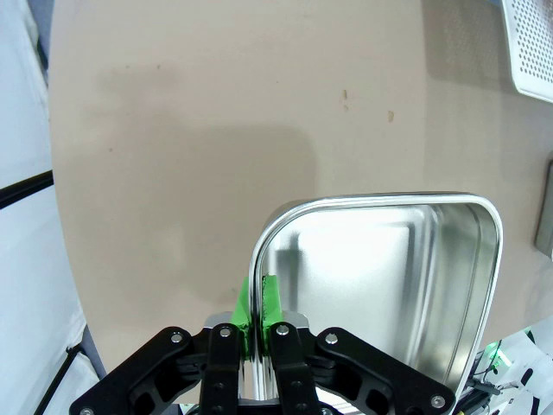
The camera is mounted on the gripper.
Operator: Answer this for the image: the empty tin seen at <380, 286> closer to the camera than the spot at <219, 394>?
A) No
B) Yes
Robot: A) No
Operator: Where along the depth axis is the spot at <143, 42>, counting from the camera?
A) 26.8cm
B) 15.5cm
Robot: A) 26.8cm
Operator: Order the spot at <68, 96> and the spot at <375, 268> by distance to the camera: which is closest?
A) the spot at <68, 96>
B) the spot at <375, 268>
Robot: B) the spot at <375, 268>
Operator: Tell me the distance from the viewpoint to the spot at <232, 156>.
A) 31.4cm
B) 3.4cm
C) 7.2cm
D) 15.0cm
Robot: A) 31.4cm
Operator: Now find how far the spot at <68, 96> is from the empty tin seen at <380, 286>.
A) 34.7cm
B) 59.2cm
Robot: A) 34.7cm
Operator: Estimate how far the spot at <377, 83> lies from the spot at <219, 394> in the physical scene.
A) 62.1cm
B) 33.2cm
C) 116.0cm
D) 17.8cm
Robot: B) 33.2cm
